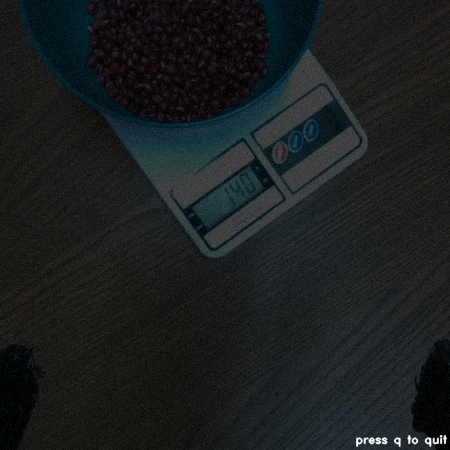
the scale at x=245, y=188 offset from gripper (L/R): Right by 0.9 cm.
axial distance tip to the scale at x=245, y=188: 21.4 cm.
